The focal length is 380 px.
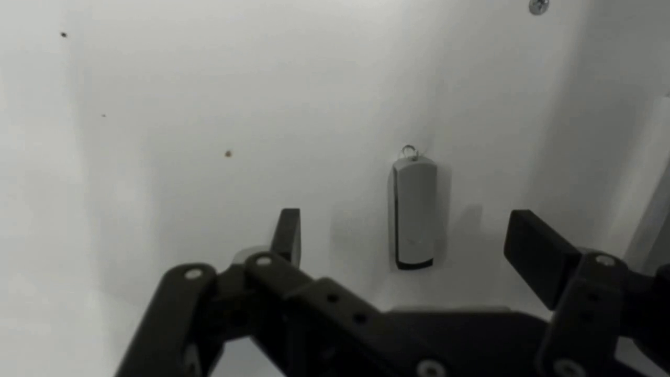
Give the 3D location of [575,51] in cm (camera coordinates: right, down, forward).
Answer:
(9.8, -5.7, 15.7)

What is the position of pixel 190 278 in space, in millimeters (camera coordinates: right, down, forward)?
(-39, 24, 103)

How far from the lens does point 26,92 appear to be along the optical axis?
5.74 inches

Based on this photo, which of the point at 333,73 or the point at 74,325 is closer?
the point at 333,73

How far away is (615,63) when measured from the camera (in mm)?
160

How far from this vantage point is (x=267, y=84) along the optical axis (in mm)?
151

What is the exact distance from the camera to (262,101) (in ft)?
0.504

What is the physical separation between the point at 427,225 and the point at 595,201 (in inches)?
3.30

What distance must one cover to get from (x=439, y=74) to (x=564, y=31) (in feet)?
0.172

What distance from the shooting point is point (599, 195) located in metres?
0.182

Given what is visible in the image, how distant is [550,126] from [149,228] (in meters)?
0.181

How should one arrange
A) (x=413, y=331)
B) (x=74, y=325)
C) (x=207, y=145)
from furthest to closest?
(x=74, y=325) > (x=207, y=145) > (x=413, y=331)

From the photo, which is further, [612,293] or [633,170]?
[633,170]

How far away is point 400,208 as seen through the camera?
0.169 metres

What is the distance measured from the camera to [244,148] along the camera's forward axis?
0.160 meters

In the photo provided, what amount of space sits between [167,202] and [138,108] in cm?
4.0

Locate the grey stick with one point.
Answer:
(416, 212)

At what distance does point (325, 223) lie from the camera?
6.93 inches
